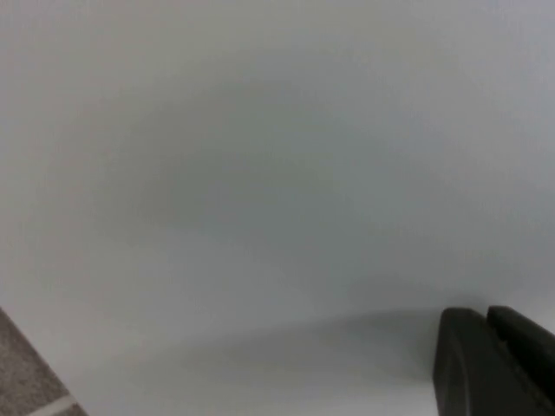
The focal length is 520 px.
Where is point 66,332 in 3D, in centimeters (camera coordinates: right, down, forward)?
(-5.4, 3.0, 13.6)

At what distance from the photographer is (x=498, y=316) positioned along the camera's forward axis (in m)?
0.103

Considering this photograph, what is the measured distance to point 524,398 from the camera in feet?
0.246

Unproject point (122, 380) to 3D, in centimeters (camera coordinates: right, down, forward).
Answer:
(-4.0, 4.3, 13.9)

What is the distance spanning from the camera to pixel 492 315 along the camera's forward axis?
0.344ft

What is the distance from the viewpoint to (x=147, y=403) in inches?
5.49

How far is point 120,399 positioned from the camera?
0.462 ft

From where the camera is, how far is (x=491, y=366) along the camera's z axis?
8.5 cm

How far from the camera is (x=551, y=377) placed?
8.5 centimetres

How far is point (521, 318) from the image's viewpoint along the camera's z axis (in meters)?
0.102

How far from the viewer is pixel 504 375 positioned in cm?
8.2

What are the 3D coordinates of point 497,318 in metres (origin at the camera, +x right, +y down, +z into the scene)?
(0.043, 0.020, 0.103)
